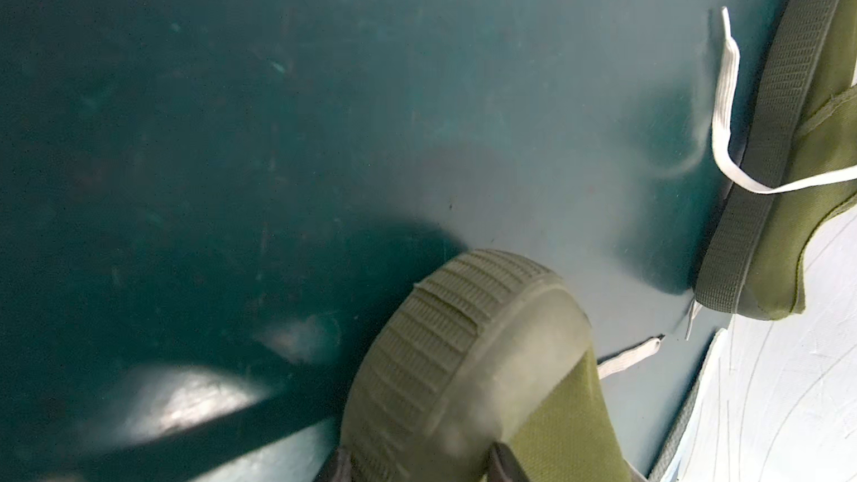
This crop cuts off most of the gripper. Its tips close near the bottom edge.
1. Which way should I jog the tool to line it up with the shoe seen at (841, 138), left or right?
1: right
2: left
1
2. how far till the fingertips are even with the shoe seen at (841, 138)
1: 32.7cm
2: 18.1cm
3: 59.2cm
2
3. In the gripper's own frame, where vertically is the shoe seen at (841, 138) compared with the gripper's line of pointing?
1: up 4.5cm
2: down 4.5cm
1
